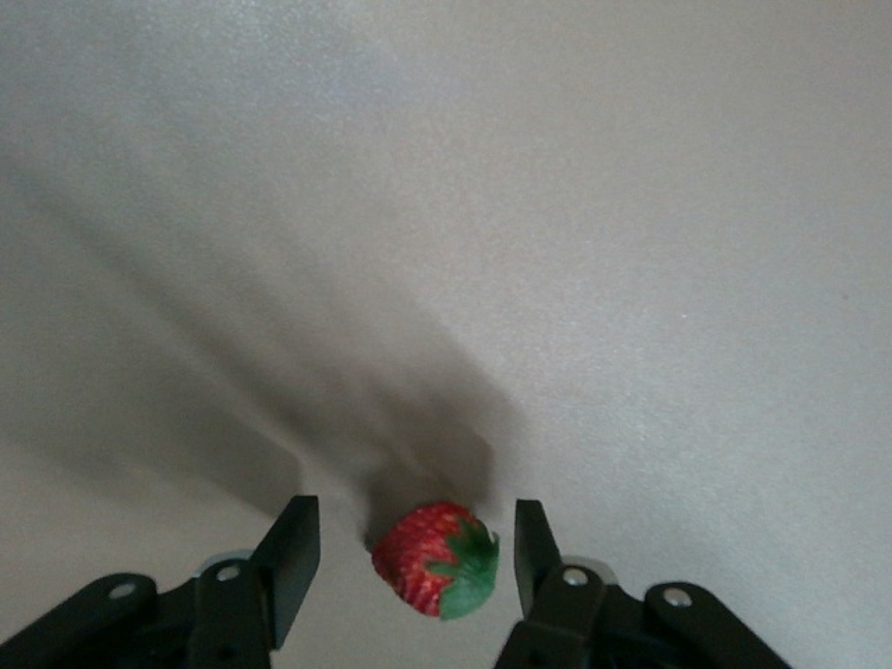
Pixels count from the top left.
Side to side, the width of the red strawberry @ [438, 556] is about 3 centimetres.
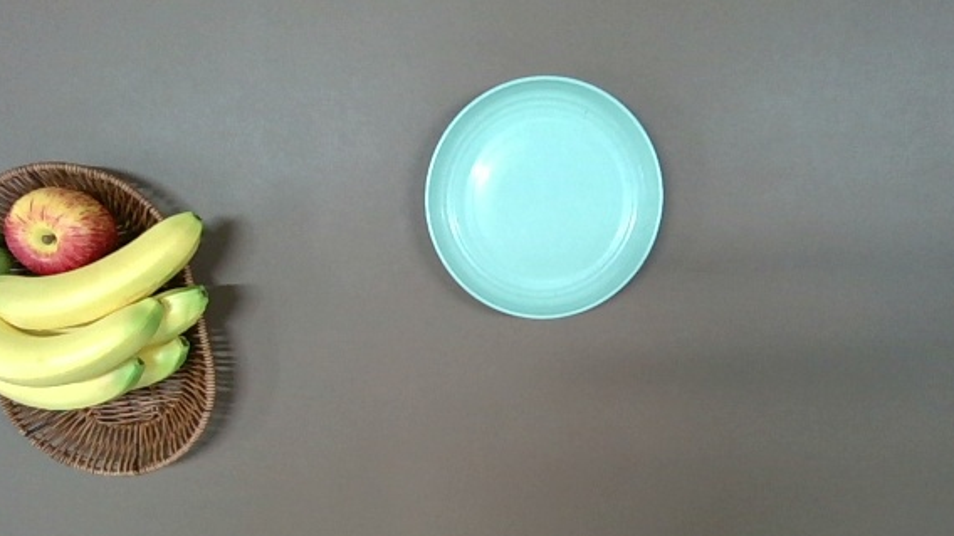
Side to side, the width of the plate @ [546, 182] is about 20 centimetres.
